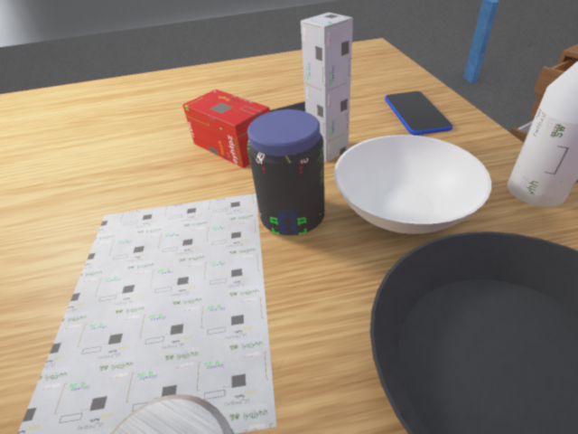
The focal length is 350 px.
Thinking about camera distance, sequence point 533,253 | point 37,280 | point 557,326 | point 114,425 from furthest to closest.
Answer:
point 37,280 → point 533,253 → point 557,326 → point 114,425

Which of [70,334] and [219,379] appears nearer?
[219,379]

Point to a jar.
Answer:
(288, 170)

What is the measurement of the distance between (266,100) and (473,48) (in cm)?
206.5

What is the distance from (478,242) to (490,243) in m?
0.012

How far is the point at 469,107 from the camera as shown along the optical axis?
62.9 cm

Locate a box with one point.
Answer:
(329,77)

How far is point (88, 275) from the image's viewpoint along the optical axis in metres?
0.408

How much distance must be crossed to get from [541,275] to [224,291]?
312mm

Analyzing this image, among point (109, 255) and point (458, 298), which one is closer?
point (458, 298)

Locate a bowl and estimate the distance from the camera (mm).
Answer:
[412, 183], 475 mm

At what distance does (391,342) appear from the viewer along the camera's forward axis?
301mm

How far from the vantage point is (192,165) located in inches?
22.13

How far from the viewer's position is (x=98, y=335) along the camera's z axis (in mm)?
349

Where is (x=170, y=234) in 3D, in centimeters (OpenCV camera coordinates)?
(-15.0, 2.2, 44.8)

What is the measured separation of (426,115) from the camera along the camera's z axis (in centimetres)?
60.4

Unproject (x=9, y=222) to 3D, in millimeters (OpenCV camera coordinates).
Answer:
(-389, 8, 493)

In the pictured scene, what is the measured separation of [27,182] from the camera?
0.567 meters

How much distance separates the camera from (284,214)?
0.399 m

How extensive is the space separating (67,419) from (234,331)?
15.0cm
